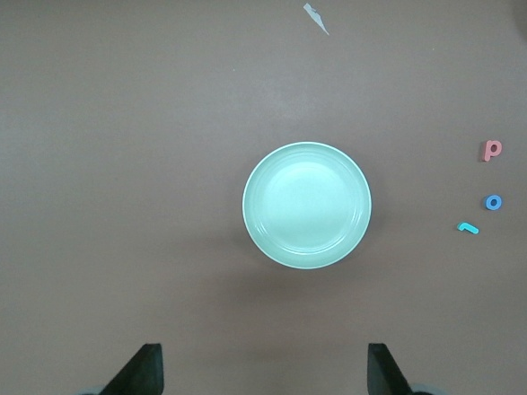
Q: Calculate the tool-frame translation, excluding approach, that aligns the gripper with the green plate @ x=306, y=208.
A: Right by 3.9 cm / up by 4.5 cm.
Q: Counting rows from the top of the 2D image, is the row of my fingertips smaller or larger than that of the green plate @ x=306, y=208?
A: Larger.
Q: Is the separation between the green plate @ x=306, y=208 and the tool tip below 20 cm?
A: No.
